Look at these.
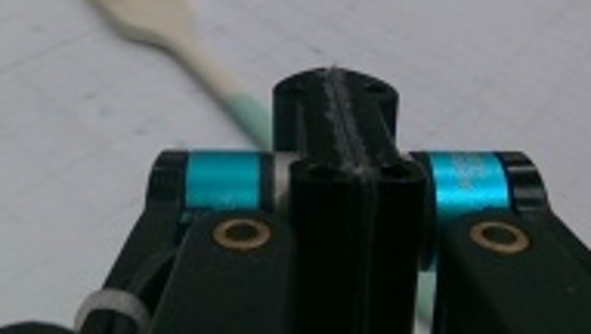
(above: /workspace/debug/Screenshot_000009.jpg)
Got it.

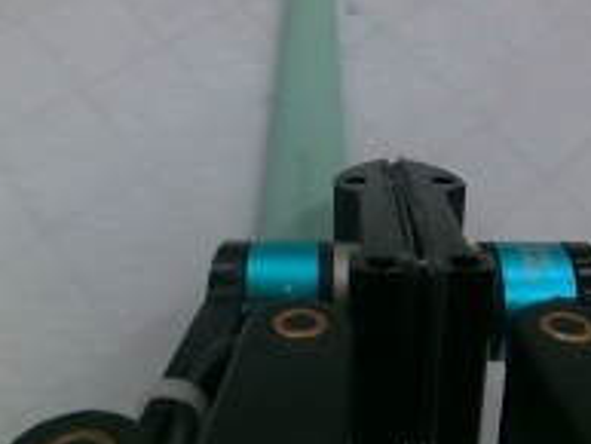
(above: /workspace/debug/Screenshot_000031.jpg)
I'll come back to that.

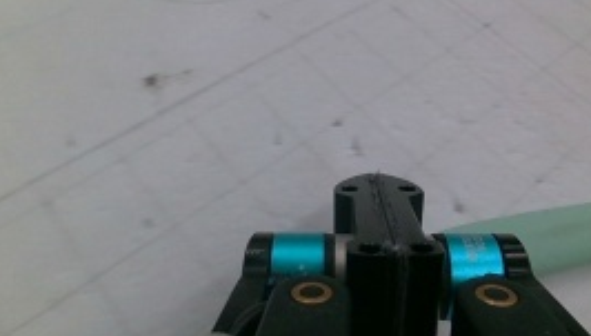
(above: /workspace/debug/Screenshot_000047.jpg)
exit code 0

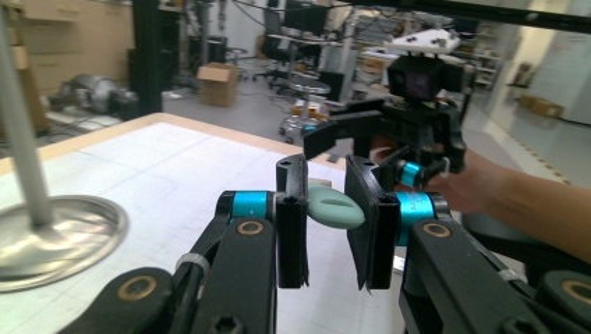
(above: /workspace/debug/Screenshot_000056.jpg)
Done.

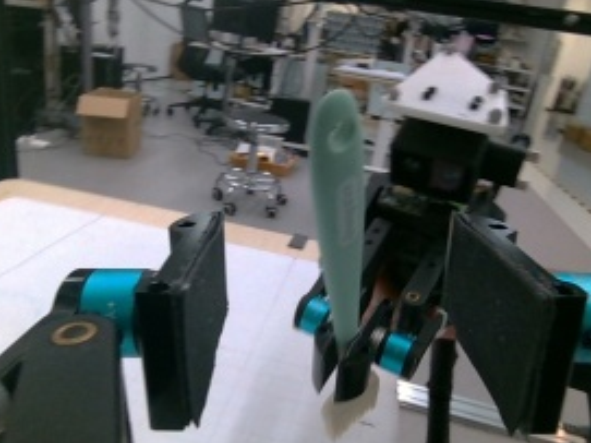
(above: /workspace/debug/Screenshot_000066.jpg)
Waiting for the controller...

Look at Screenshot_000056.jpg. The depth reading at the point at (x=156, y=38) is 132.5 centimeters.
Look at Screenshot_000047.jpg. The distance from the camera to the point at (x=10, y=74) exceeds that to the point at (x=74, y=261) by 3.0 centimeters.
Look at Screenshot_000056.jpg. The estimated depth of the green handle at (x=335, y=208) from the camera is 9.0 centimeters.
